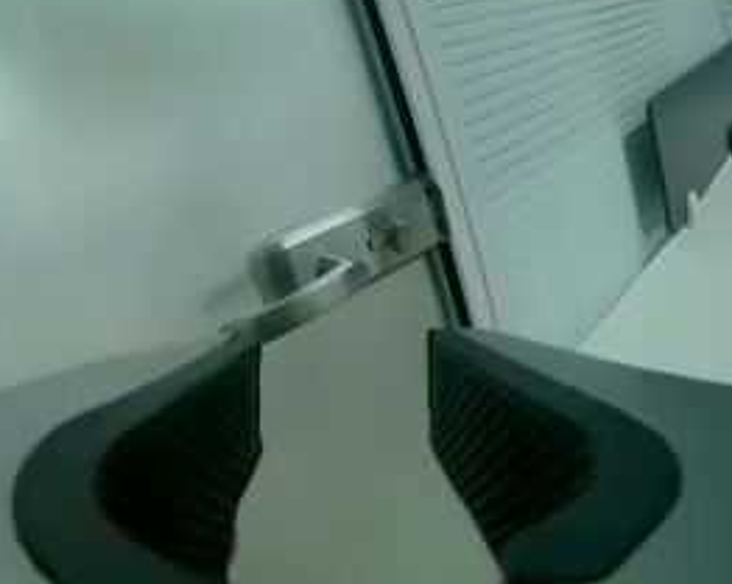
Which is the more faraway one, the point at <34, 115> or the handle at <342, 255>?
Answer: handle at <342, 255>
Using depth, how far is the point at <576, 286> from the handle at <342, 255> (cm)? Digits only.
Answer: 38.2
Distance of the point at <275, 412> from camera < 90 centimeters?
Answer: Yes.
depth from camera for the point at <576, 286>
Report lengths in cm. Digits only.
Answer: 57.4
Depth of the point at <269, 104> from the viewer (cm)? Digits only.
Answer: 30.5
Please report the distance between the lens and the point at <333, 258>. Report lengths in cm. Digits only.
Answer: 33.9
